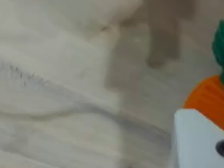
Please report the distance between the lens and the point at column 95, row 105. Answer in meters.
Roughly 0.269 meters.
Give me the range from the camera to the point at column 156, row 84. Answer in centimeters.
Roughly 26.0 centimeters.
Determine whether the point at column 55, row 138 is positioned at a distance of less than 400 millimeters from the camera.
Yes.
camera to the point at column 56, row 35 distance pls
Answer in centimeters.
Roughly 24.0 centimeters.
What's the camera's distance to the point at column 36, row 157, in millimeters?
Roughly 291 millimeters.
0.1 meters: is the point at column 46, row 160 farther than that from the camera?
Yes.
